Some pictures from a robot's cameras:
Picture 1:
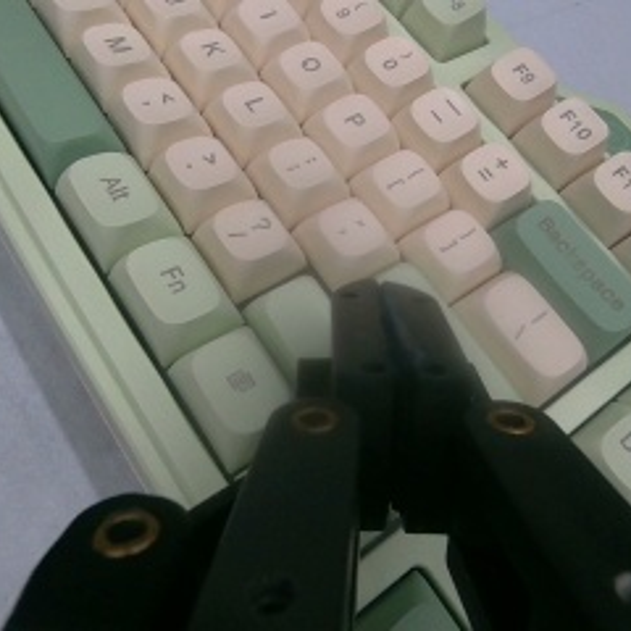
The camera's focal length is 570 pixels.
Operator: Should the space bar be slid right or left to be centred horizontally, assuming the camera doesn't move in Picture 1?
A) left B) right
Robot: B) right
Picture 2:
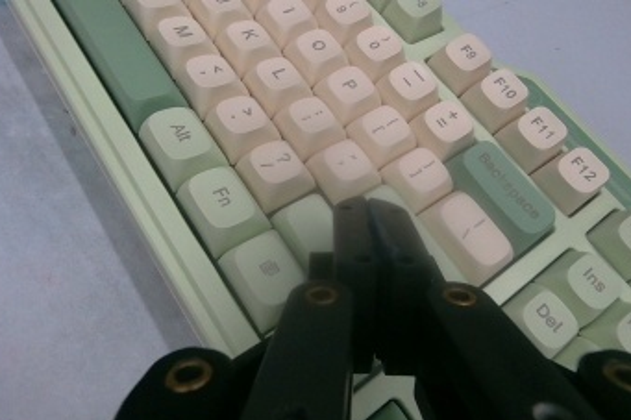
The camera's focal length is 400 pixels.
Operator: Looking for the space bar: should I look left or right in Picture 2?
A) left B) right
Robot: A) left
